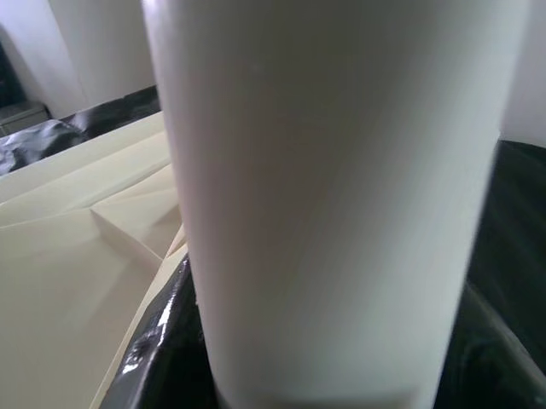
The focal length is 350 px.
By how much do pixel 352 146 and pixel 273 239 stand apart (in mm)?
18

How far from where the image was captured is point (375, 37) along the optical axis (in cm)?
4.2

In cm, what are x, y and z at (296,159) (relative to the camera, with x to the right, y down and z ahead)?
(0.3, -0.6, 4.8)

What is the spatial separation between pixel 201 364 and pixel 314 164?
0.040 meters

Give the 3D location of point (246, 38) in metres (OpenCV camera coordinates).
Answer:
(-0.004, -0.021, 0.044)

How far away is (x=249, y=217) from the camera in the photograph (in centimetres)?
5.3

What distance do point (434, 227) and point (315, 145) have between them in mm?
24

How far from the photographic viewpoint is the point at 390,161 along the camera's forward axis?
48 millimetres

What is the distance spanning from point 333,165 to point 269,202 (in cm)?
1.1

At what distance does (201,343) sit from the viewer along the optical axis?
6.0cm

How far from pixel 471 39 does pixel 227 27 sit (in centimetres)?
3.2

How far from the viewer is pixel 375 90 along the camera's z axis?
4.5cm

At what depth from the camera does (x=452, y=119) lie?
48 millimetres

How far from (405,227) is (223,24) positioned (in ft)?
0.127

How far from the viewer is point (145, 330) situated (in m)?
0.061

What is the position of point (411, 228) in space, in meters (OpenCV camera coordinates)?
(0.021, 0.004, 0.053)

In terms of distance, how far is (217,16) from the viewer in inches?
1.72

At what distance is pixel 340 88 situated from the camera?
0.045m
